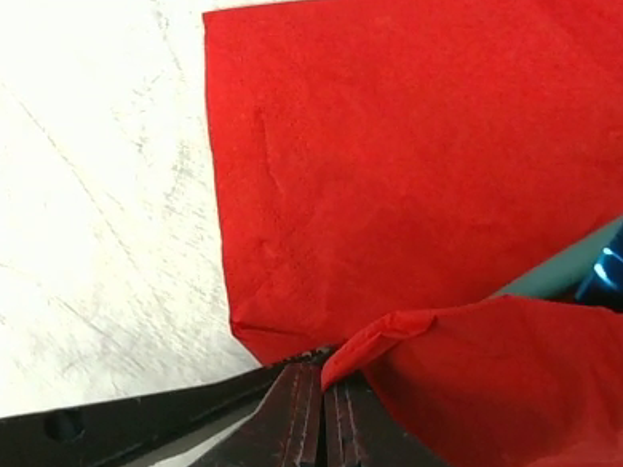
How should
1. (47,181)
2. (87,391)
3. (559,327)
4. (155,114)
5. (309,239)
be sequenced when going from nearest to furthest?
1. (559,327)
2. (309,239)
3. (155,114)
4. (47,181)
5. (87,391)

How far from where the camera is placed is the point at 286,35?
17.8 cm

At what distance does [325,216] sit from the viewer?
184 mm

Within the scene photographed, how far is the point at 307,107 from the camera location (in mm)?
179

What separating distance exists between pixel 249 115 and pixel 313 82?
0.026 metres

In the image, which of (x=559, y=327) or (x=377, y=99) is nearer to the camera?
(x=559, y=327)

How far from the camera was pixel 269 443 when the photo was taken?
9.0 cm

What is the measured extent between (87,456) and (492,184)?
0.113 m

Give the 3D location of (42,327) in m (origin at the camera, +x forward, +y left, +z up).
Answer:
(0.314, 0.134, -0.047)

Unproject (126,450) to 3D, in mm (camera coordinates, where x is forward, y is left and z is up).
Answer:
(144, 43, -51)

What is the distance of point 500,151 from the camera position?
14.6 centimetres

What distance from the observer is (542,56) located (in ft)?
0.446

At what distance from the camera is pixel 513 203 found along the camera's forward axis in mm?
147

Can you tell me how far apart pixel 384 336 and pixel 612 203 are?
0.056 m

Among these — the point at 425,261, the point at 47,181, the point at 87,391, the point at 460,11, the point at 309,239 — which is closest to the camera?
the point at 460,11

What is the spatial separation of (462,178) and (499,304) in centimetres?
4.0

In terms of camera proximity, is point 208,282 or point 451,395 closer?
point 451,395

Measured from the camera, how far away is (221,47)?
0.194 meters

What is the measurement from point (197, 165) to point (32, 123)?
0.100 meters

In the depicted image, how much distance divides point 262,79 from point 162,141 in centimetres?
5.3

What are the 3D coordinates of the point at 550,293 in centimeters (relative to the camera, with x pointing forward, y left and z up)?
(14.1, -5.5, -1.4)

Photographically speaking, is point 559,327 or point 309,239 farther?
point 309,239

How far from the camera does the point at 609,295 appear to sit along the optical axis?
131 millimetres
